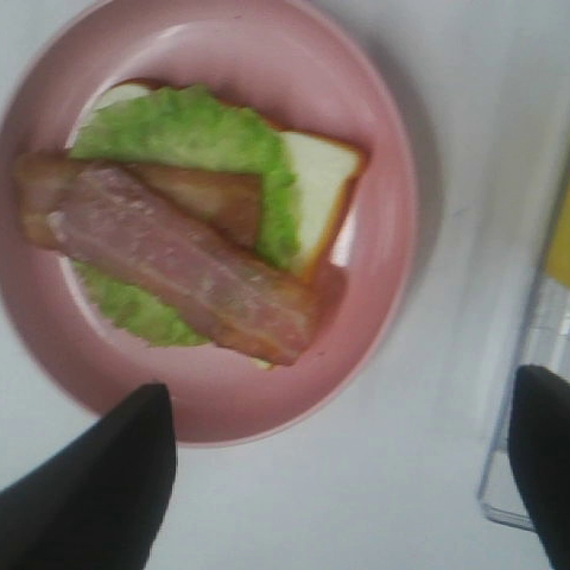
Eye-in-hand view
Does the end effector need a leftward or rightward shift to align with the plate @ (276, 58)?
From what I can see, left.
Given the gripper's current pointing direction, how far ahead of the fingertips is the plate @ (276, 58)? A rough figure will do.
Still 7 inches.
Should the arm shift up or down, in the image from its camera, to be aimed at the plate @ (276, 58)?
Head up to aim at the plate @ (276, 58).
